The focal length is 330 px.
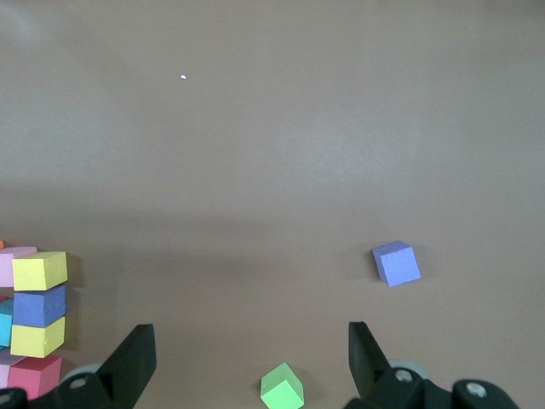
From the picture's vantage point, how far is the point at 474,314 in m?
0.64

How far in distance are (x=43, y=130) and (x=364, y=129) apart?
0.62m

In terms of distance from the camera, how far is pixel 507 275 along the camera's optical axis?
0.63 meters

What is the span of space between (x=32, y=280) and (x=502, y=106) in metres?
0.92

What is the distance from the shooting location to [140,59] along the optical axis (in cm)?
62.2

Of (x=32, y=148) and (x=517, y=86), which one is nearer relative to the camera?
(x=517, y=86)

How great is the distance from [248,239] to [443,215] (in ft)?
1.24

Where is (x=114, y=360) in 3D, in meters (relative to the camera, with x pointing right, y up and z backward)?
(-0.056, -0.054, -0.114)

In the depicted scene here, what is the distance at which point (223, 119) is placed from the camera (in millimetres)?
626

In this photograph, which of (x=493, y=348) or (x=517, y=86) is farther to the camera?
(x=493, y=348)

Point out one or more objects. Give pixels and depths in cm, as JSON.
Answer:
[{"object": "loose purple cube", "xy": [396, 263], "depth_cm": 58.0}, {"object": "light green cube", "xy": [282, 388], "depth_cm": 60.9}]

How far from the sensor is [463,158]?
2.019ft

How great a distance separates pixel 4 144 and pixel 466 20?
0.91 m

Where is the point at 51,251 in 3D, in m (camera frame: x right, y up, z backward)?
(-0.451, -0.093, -0.661)

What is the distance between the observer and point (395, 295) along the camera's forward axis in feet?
2.11

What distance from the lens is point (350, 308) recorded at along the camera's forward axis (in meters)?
0.65

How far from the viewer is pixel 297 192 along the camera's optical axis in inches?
24.90
